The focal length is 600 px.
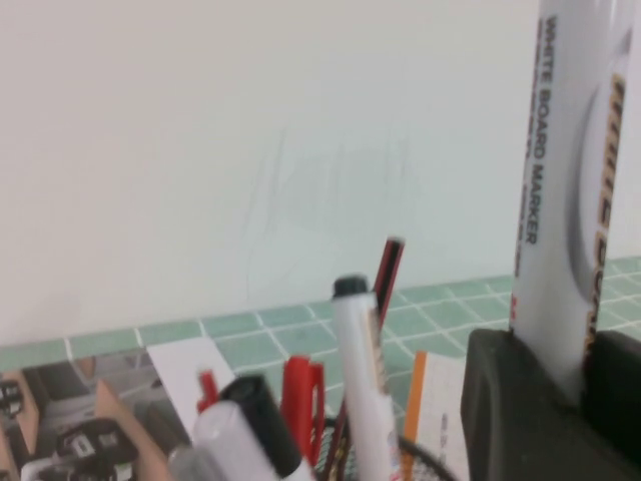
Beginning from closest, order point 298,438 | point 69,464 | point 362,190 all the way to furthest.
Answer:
point 298,438, point 69,464, point 362,190

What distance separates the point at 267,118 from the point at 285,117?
0.014 m

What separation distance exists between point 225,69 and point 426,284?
28.7cm

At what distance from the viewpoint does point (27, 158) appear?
1.207ft

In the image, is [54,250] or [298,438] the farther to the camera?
[54,250]

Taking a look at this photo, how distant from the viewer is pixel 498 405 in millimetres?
83

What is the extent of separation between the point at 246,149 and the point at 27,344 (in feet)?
0.658

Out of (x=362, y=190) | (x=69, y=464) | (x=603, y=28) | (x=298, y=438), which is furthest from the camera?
(x=362, y=190)

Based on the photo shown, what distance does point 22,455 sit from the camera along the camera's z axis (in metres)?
0.323

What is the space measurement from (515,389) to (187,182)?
14.24 inches

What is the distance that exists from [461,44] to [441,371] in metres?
0.252

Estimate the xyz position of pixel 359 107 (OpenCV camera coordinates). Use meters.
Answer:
(0.034, -0.107, 0.460)

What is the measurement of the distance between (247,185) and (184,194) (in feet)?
0.155

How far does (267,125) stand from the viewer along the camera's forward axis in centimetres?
43.2

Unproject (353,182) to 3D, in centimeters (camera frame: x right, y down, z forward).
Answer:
(3.1, -5.3, 48.8)

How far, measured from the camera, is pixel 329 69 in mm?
434

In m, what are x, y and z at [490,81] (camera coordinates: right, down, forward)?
(0.146, -0.139, 0.507)

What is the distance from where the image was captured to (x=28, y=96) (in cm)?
35.2

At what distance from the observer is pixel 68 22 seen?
344 millimetres

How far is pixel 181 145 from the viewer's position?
0.409 meters

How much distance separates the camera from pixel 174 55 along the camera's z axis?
0.380 m

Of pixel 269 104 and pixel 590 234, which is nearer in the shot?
pixel 590 234
